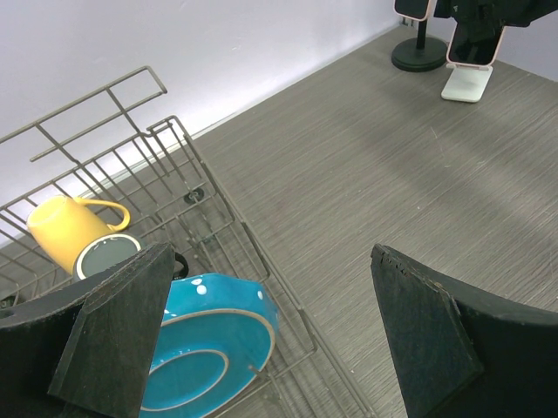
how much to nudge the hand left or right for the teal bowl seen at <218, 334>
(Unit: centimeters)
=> left by 4.6
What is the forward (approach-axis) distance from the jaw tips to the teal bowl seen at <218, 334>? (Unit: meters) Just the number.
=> 0.017
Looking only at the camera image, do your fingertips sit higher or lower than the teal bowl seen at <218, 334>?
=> higher
